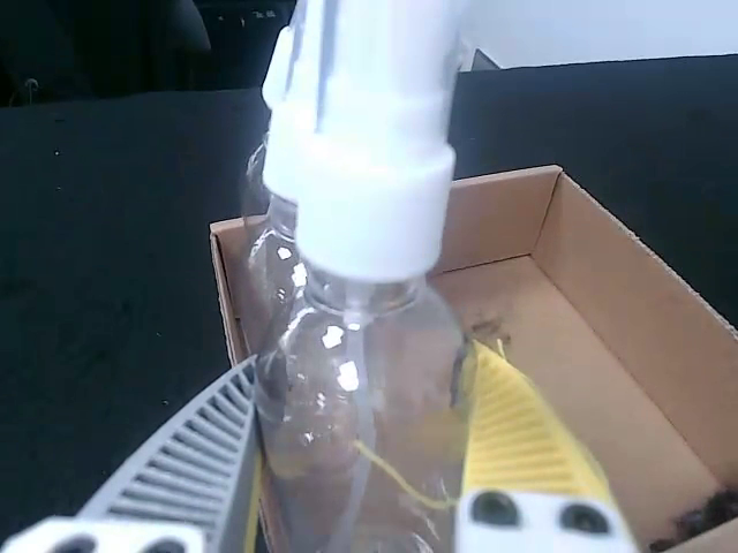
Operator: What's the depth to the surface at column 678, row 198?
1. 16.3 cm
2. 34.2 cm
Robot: 2.
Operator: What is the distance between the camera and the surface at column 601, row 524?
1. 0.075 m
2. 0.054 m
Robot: 1.
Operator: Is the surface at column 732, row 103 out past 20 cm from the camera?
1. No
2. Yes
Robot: 2.
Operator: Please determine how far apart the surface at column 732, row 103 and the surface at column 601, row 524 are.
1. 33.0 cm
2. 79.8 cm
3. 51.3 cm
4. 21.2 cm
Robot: 3.
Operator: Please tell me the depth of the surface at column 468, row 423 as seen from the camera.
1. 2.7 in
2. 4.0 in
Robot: 2.
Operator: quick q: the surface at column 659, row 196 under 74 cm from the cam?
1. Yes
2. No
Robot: 1.
